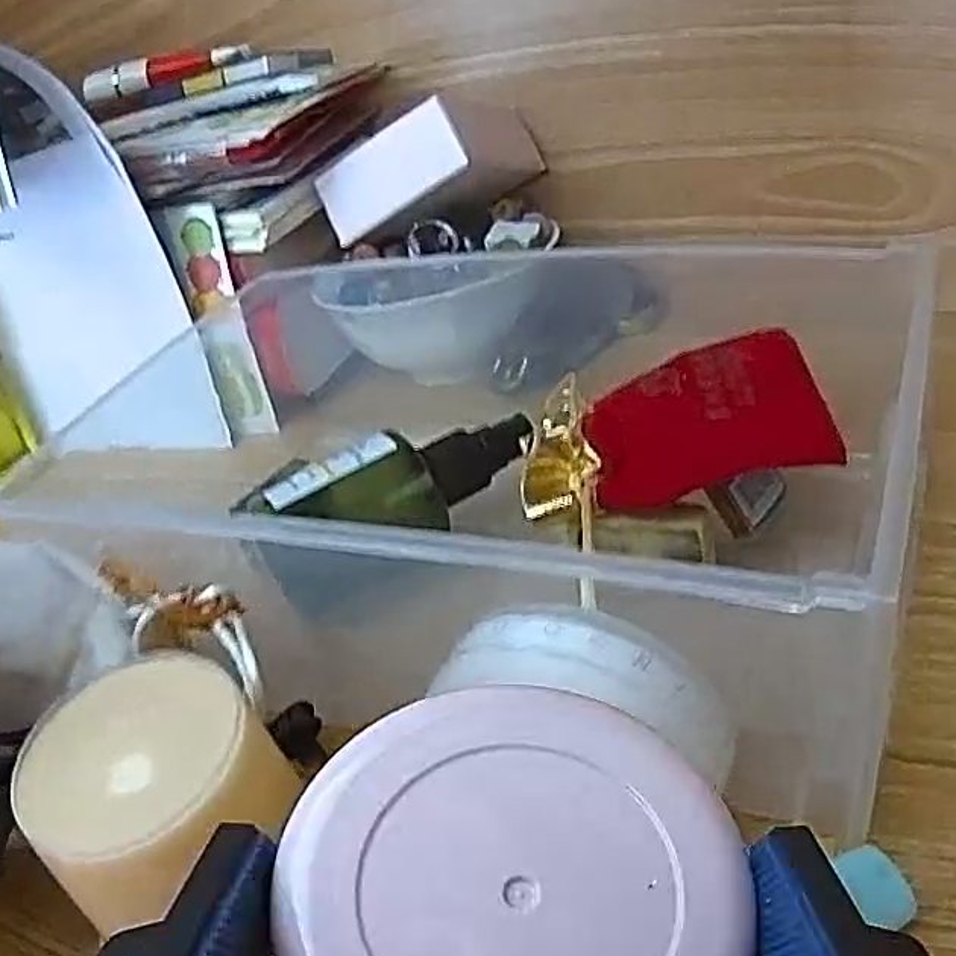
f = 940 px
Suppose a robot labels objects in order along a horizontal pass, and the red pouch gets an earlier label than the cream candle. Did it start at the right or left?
right
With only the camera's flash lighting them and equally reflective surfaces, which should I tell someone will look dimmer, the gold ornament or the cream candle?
the gold ornament
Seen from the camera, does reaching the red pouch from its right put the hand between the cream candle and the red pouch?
no
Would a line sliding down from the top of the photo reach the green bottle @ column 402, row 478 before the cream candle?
yes
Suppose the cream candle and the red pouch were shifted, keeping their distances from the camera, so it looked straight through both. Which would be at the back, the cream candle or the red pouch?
the red pouch
